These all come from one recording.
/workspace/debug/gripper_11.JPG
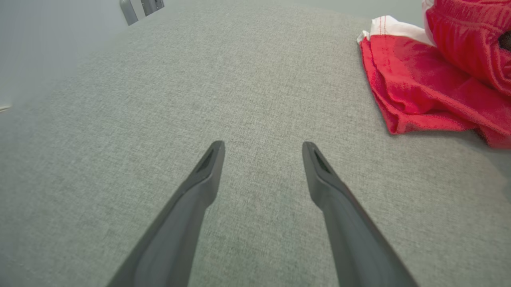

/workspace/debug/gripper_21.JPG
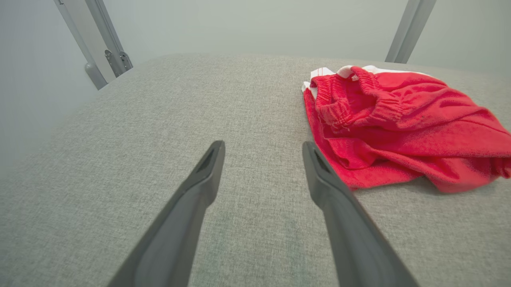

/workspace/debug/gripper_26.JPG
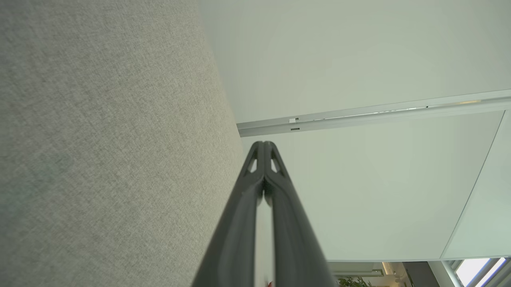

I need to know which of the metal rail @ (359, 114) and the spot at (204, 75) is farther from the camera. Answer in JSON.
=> {"answer": "metal rail @ (359, 114)"}
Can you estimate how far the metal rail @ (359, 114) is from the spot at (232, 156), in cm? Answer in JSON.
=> {"answer_cm": 54}
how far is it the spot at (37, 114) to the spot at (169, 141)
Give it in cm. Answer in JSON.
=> {"answer_cm": 11}
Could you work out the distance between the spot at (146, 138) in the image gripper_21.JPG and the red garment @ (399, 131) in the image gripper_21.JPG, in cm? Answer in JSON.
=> {"answer_cm": 23}
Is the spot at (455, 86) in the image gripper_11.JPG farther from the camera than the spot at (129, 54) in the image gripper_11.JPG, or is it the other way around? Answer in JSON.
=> {"answer": "spot at (129, 54) in the image gripper_11.JPG"}
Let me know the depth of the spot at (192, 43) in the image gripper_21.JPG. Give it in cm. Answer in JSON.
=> {"answer_cm": 69}
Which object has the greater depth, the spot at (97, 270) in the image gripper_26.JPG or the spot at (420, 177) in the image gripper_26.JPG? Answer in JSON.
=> {"answer": "spot at (420, 177) in the image gripper_26.JPG"}
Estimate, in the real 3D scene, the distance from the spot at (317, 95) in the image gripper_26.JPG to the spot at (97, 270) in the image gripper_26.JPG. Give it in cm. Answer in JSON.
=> {"answer_cm": 70}
